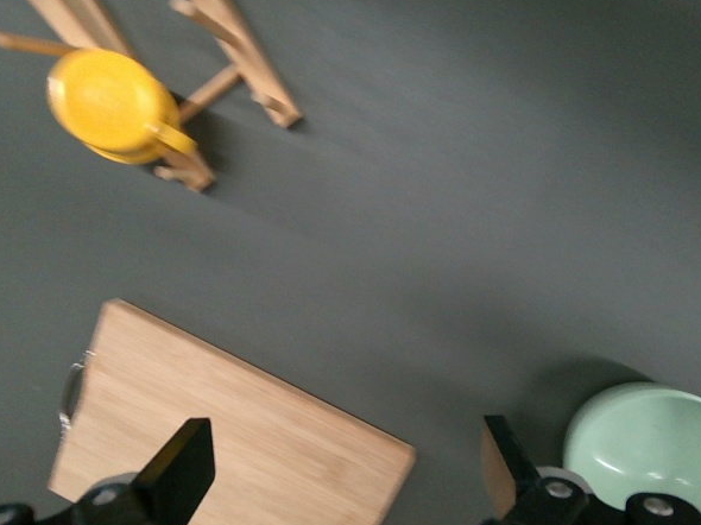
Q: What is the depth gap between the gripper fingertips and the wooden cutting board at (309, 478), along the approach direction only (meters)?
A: 0.270 m more.
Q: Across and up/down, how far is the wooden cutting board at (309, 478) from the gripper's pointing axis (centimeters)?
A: Move the gripper 5.7 cm left and 16.3 cm down.
